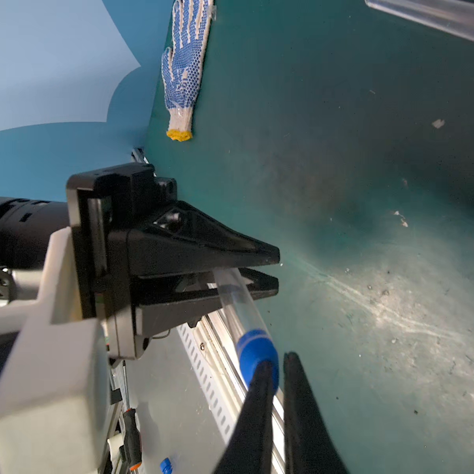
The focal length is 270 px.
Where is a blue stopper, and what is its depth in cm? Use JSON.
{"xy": [254, 356], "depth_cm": 9.3}
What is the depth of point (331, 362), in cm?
22.3
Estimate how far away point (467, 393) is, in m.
0.156
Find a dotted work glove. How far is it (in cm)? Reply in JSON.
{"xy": [180, 60], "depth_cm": 42.1}
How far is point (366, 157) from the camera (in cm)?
20.3
